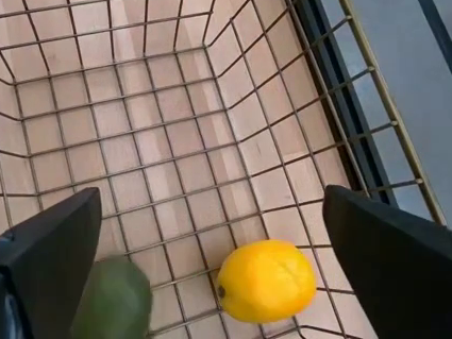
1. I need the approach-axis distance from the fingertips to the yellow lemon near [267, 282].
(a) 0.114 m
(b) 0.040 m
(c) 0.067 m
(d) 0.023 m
(c)
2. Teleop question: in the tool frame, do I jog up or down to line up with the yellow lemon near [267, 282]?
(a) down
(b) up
(a)
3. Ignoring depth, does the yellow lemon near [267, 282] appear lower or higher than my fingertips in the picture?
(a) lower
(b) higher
(a)
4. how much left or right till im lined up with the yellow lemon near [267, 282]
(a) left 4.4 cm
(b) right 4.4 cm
(b)
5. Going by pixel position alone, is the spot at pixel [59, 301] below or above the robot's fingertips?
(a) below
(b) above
(a)
